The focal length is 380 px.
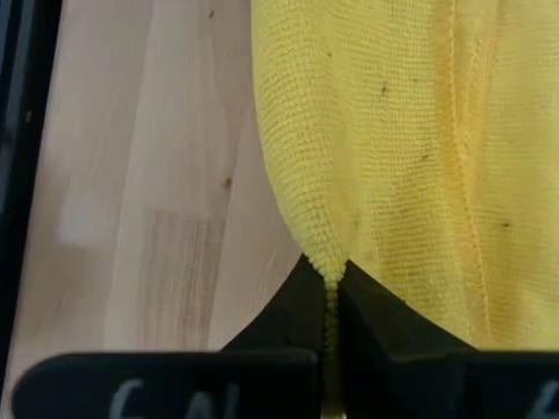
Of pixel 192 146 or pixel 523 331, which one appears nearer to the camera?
pixel 523 331

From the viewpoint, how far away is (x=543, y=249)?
0.12 meters

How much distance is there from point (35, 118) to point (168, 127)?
0.07 meters

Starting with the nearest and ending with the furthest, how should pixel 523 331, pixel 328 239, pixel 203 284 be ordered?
pixel 328 239 → pixel 523 331 → pixel 203 284

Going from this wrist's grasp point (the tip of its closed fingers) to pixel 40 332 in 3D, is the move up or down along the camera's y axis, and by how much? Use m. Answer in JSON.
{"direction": "down", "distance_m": 0.036}

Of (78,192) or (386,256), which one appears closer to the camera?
(386,256)

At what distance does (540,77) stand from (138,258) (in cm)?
16.2

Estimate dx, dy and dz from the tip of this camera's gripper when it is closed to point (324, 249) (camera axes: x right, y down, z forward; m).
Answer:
(-0.005, -0.009, -0.015)

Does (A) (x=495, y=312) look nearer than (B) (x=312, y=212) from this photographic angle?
No

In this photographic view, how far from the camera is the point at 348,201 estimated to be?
0.354 feet

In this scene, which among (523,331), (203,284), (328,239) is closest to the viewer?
(328,239)

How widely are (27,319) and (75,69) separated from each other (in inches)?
4.43

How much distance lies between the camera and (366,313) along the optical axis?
0.229ft

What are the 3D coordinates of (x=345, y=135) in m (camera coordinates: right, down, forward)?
(0.020, -0.022, 0.113)

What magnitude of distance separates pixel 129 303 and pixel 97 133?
0.07 m

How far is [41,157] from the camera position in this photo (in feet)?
0.57

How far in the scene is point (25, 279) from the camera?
174 mm

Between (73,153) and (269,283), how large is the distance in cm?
10.3

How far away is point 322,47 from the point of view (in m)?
0.11

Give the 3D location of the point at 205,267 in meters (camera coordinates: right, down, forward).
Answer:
(-0.029, 0.023, 0.151)

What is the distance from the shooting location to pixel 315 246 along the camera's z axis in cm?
9.4

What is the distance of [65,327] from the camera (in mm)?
167

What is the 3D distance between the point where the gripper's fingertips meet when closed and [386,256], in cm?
2.0

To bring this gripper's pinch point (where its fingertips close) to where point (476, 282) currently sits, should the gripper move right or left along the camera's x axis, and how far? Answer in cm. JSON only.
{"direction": "right", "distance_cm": 4.8}

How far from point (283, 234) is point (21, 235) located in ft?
0.40

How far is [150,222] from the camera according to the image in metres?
0.16

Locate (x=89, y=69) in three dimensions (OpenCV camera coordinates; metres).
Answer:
(-0.082, -0.061, 0.168)
